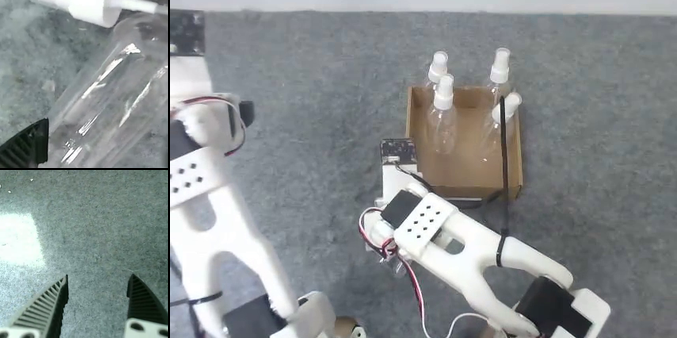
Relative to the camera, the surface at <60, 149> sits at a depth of 166 millimetres.
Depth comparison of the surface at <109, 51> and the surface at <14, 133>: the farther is the surface at <14, 133>.
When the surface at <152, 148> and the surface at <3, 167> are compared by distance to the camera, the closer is the surface at <3, 167>.
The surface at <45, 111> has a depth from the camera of 165 millimetres.
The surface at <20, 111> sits 168 millimetres from the camera.
